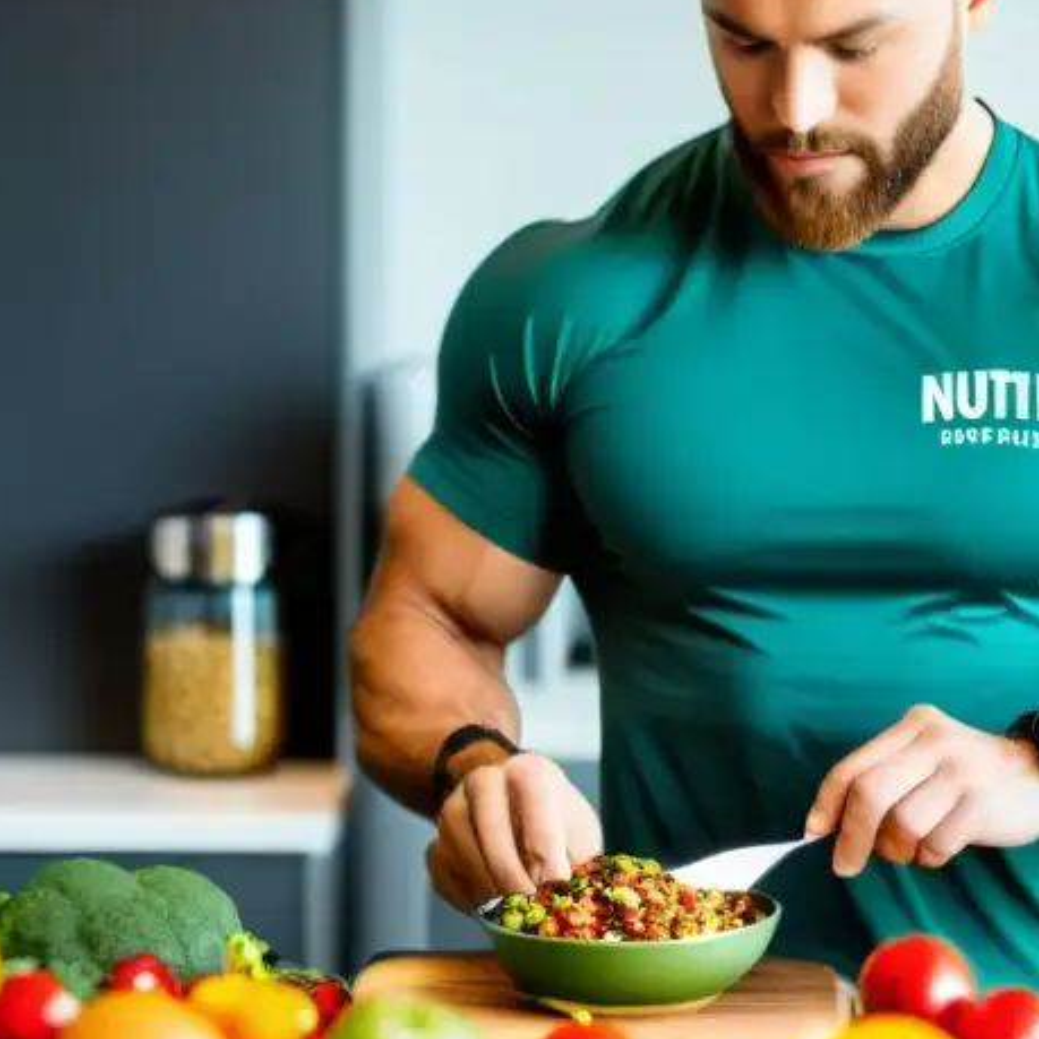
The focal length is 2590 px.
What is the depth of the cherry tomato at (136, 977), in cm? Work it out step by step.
Edge pixels: (102, 981), (181, 986)
Physical size ≈ 4.4 cm
Apparent size = √((181 - 102)² + (986 - 981)²) = 79 px
Depth = focal length × physical size / apparent size = 2590 × 4.4 / 79 = 144.3 cm
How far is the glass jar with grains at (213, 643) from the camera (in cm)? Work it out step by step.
Edge pixels: (213, 509), (212, 777)
Physical size ≈ 35.3 cm
Apparent size = √((213 - 212)² + (777 - 509)²) = 268 px
Depth = focal length × physical size / apparent size = 2590 × 35.3 / 268 = 341.1 cm
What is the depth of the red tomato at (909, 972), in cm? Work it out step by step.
Edge pixels: (857, 983), (975, 983)
Physical size ≈ 6.8 cm
Apparent size = 975 - 857 = 118 px
Depth = focal length × physical size / apparent size = 2590 × 6.8 / 118 = 149.3 cm
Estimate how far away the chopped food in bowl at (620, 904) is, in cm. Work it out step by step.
Edge pixels: (481, 909), (761, 909)
Physical size ≈ 18.1 cm
Apparent size = 761 - 481 = 280 px
Depth = focal length × physical size / apparent size = 2590 × 18.1 / 280 = 167.4 cm
